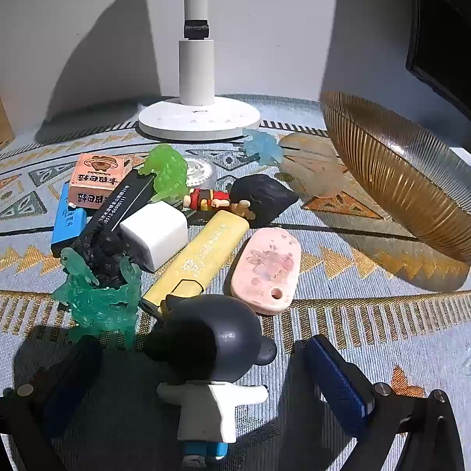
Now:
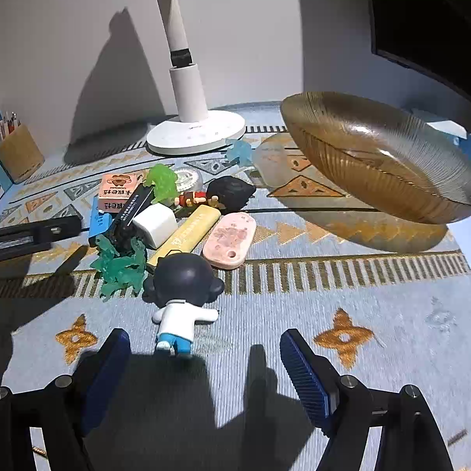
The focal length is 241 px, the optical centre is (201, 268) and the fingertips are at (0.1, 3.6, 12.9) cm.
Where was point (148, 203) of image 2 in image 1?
[146, 200]
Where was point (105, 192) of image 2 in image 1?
[81, 177]
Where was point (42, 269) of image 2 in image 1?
out of view
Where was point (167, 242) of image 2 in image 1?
[174, 264]
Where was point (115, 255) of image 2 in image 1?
[93, 285]
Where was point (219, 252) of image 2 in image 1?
[258, 290]
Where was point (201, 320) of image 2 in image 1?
[243, 405]
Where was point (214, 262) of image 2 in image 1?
[252, 305]
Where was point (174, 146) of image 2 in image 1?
[175, 129]
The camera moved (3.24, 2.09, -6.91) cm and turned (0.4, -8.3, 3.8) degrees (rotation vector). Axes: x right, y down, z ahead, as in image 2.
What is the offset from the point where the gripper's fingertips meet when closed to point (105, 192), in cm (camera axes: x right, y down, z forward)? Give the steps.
Match in image 1: (81, 177)
Lens distortion: too large to triangulate
Depth by eye ≈ 22.9 cm
Right of the camera ≈ -10.0 cm
Down from the camera ≈ -8.0 cm
From the fingertips = (right, down, depth) − fingertips = (-10.0, -8.0, 22.9) − (0.1, 3.6, 12.9) = (-10.1, -11.6, 10.0) cm
Would the fingertips close on that exact spot? no
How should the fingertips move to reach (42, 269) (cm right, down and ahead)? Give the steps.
Match in image 1: out of view, so can't triangulate
Depth by eye ≈ 22.5 cm
Right of the camera ≈ -17.7 cm
Down from the camera ≈ 0.1 cm
From the fingertips = (right, down, depth) − fingertips = (-17.7, 0.1, 22.5) − (0.1, 3.6, 12.9) = (-17.8, -3.5, 9.6) cm
Would the fingertips close on that exact spot? no
